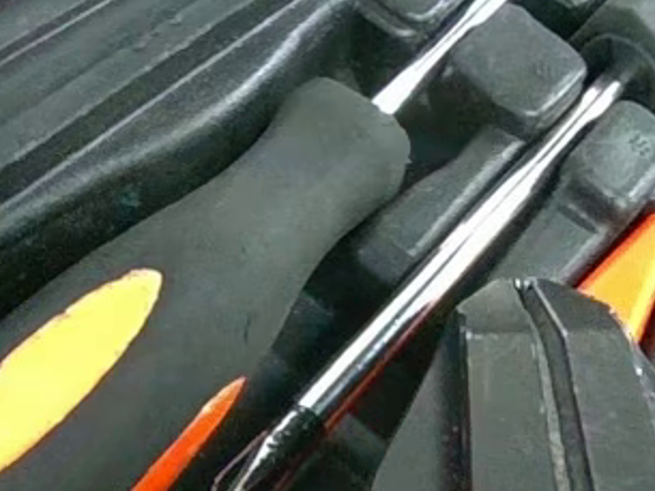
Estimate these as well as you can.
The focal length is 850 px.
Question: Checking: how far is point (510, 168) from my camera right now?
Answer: around 12 centimeters

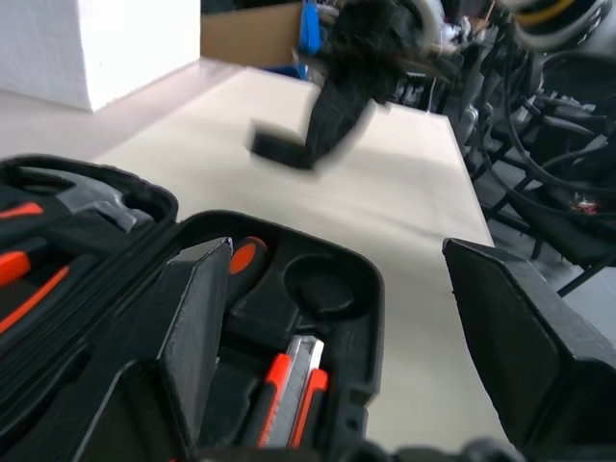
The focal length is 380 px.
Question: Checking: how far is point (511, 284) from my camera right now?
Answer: around 7 centimeters

